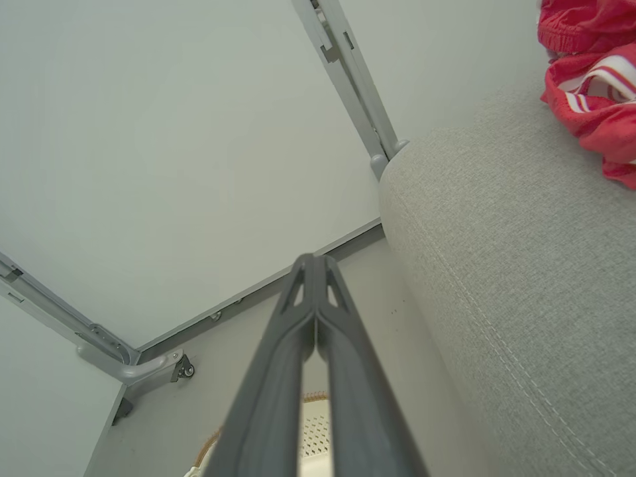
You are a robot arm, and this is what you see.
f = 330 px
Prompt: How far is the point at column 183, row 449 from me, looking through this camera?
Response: 28.8 inches

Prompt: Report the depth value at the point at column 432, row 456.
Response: 19.1 inches

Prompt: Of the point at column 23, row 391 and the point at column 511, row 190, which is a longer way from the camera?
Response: the point at column 23, row 391

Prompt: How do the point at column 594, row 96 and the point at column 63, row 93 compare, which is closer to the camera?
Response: the point at column 594, row 96

